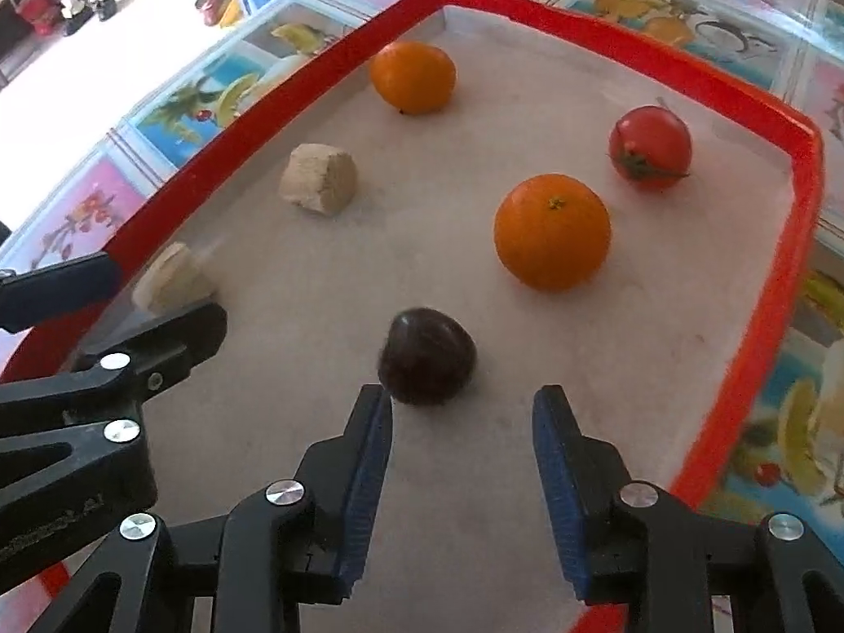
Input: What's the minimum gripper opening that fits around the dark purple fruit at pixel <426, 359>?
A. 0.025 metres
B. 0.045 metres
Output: A. 0.025 metres
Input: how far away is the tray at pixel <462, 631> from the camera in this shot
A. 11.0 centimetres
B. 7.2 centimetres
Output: A. 11.0 centimetres
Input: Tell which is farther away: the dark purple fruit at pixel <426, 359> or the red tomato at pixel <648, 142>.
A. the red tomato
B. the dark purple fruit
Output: A. the red tomato
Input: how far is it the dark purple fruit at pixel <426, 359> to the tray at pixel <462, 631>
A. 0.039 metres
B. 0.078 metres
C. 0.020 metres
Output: B. 0.078 metres
